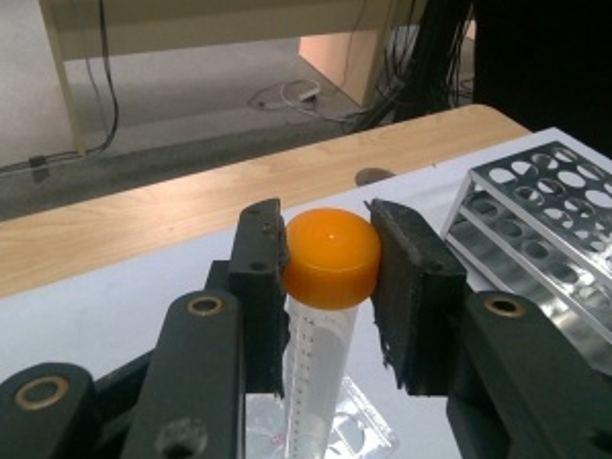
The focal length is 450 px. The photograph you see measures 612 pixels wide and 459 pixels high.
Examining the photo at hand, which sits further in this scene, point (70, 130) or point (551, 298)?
point (70, 130)

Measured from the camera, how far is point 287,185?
43.5cm

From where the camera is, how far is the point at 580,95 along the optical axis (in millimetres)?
1084

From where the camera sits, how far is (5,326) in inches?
10.52

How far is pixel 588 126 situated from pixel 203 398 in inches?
49.56

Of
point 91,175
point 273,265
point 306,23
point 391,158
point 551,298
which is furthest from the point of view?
point 306,23

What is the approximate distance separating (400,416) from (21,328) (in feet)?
0.783

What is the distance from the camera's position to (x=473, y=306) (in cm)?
7.2

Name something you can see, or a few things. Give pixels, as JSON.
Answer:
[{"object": "clear graduated tube", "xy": [318, 363]}]

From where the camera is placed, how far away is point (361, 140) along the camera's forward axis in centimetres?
51.1

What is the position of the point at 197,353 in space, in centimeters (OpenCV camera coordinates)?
(-1.5, 1.7, 6.0)

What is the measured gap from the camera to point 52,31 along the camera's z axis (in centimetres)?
119.9

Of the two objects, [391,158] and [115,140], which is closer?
[391,158]

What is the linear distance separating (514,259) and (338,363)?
0.821ft

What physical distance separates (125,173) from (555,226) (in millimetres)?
1370

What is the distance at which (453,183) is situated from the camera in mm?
436

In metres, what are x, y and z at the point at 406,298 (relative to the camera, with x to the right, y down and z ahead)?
(0.018, 0.012, 0.079)

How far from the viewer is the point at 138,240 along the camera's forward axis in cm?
35.9
